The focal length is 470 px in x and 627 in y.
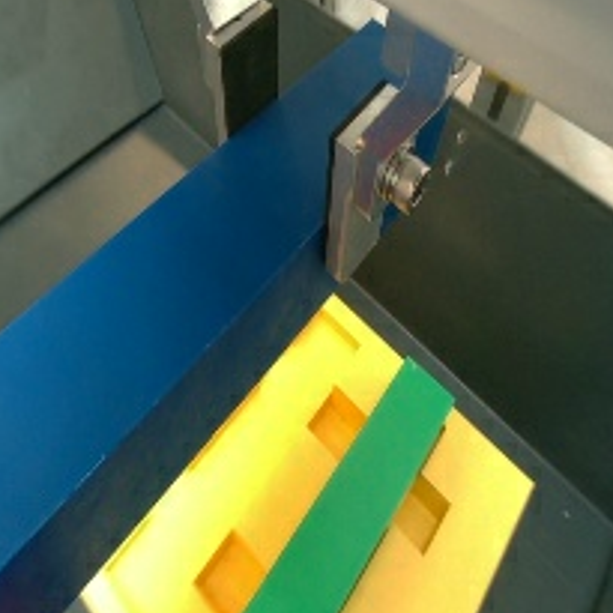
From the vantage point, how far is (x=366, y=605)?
0.273 metres

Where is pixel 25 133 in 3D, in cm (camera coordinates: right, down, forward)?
(-28.1, -13.0, 44.1)

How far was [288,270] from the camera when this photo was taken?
122 mm

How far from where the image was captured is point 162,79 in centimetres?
51.8

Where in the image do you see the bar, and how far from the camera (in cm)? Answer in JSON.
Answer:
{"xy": [136, 336], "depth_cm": 10.5}

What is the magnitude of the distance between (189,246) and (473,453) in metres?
0.264

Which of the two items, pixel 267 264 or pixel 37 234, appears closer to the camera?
pixel 267 264

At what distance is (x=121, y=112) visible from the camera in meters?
0.497

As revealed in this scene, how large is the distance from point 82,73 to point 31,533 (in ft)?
1.588

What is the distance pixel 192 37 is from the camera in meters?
0.460

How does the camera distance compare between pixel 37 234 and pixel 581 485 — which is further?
pixel 37 234

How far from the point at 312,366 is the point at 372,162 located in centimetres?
25.0

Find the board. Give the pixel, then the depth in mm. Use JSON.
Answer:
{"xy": [255, 485], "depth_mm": 304}

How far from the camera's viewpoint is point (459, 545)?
295 mm

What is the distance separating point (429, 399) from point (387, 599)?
0.309 ft

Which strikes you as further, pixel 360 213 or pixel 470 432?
pixel 470 432

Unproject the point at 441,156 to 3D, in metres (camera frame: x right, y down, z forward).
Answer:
(0.099, -0.084, 0.354)

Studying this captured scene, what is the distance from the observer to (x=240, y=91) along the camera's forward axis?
5.41 inches

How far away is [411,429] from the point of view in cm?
29.6
